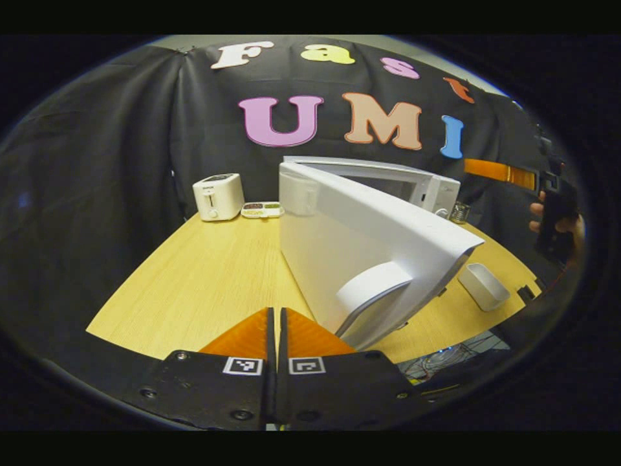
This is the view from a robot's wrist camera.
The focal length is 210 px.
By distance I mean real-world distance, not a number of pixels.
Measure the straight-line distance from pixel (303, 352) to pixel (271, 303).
0.242 m

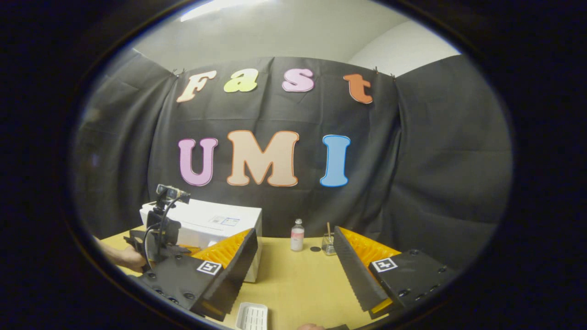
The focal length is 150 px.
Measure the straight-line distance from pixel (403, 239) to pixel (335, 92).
1.040 m

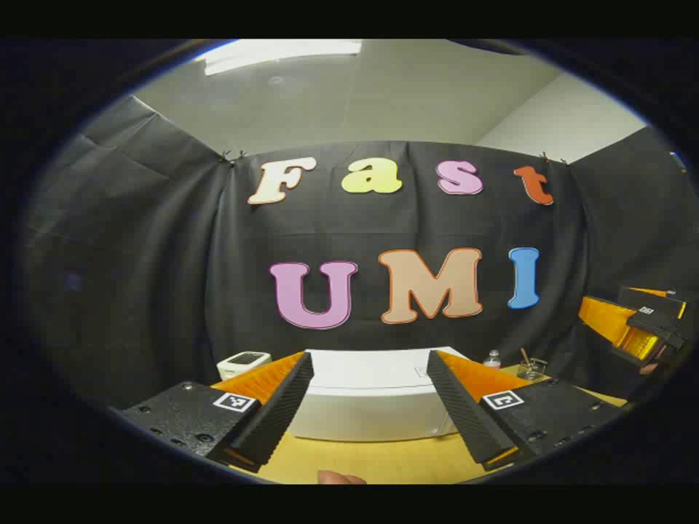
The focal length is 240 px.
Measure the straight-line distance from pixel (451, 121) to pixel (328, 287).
1.835 m

